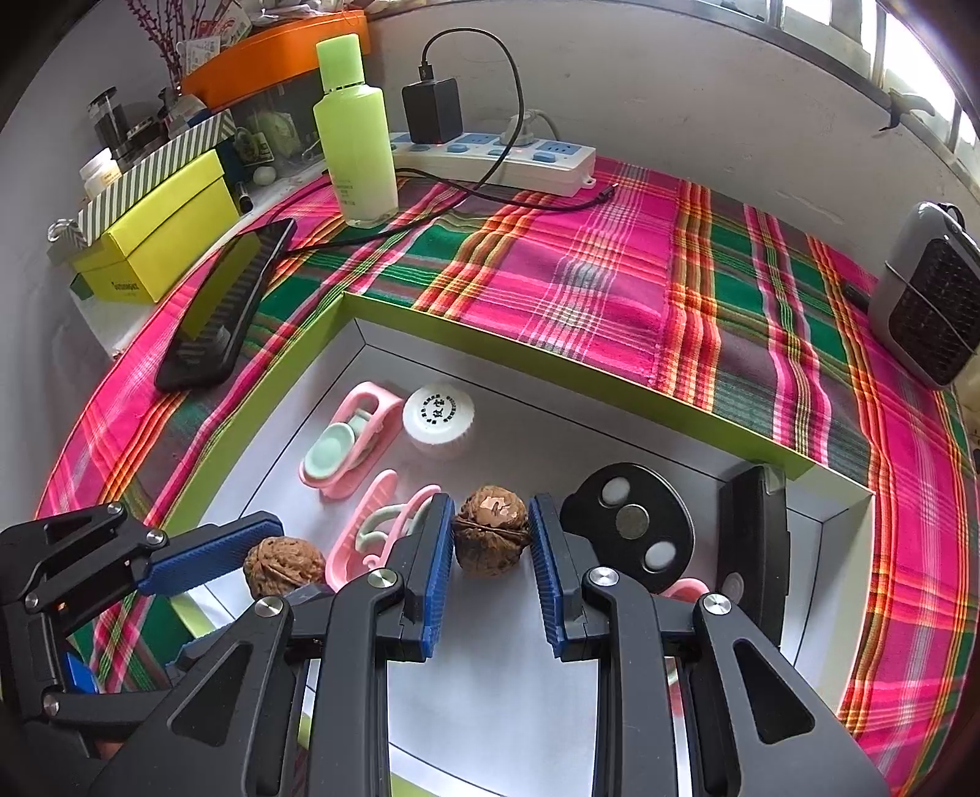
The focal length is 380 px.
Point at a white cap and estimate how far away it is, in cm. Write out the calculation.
Location: (438, 420)
Opposite edges: (427, 454), (447, 384)
Apparent span = √((447 − 427)² + (454 − 384)²) = 73 px
True span ≈ 2.7 cm
Distance = focal length × true span ÷ apparent span = 380 × 2.7 ÷ 73 = 14.1 cm
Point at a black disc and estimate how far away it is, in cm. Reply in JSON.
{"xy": [631, 528], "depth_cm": 10.1}
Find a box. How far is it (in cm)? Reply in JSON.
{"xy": [552, 362], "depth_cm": 12.8}
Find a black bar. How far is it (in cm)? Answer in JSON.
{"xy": [751, 540], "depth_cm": 9.5}
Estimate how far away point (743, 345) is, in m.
0.167
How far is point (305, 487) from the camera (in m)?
0.142
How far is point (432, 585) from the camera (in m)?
0.078
